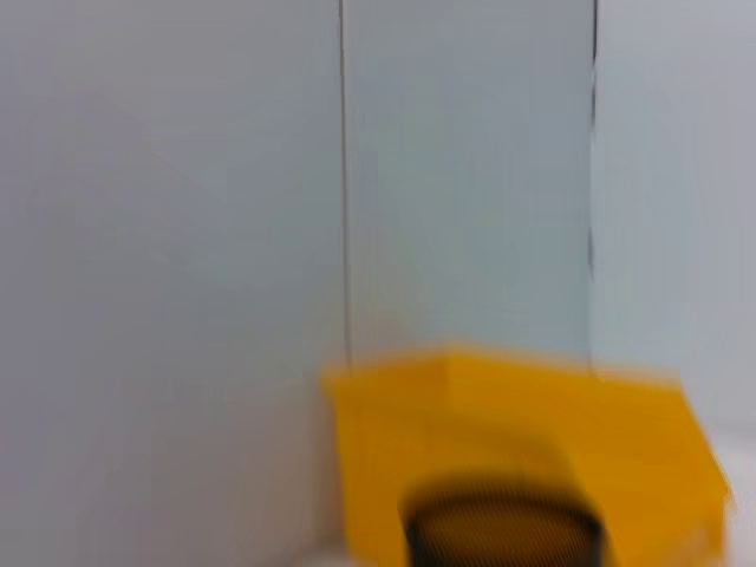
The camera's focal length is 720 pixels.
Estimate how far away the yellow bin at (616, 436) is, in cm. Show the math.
True size ≈ 23.9 cm
Edge pixels: (340, 457), (712, 457)
Size in the image = 712 - 340 = 372 px
Depth = focal length · true size / size in the image = 720 · 23.9 / 372 = 46.3 cm
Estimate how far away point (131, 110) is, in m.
0.39
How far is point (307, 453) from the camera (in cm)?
50.2
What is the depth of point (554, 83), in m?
0.76
